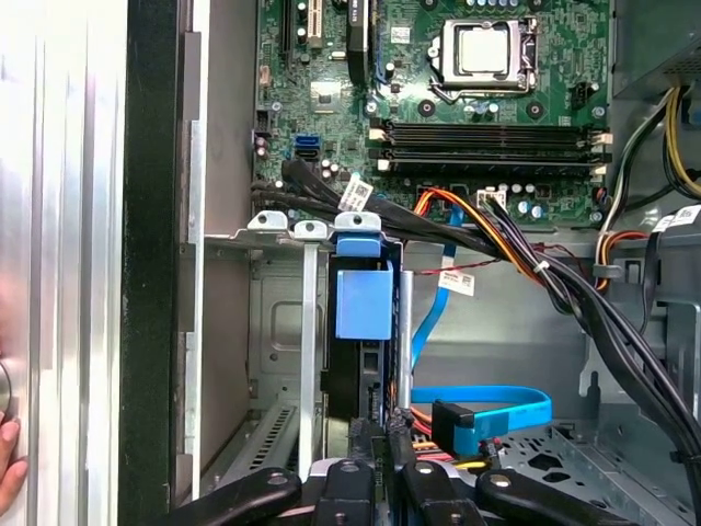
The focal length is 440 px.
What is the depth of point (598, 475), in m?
0.243
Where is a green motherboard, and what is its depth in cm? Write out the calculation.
Pixel: (308, 93)
Endpoints: (258, 108), (607, 114)
Apparent size = √((607 − 258)² + (114 − 108)²) = 349 px
Real size ≈ 24.1 cm
Distance from the camera = focal length × real size / apparent size = 440 × 24.1 / 349 = 30.4 cm
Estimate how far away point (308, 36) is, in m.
0.293
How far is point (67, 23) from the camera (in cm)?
32.8
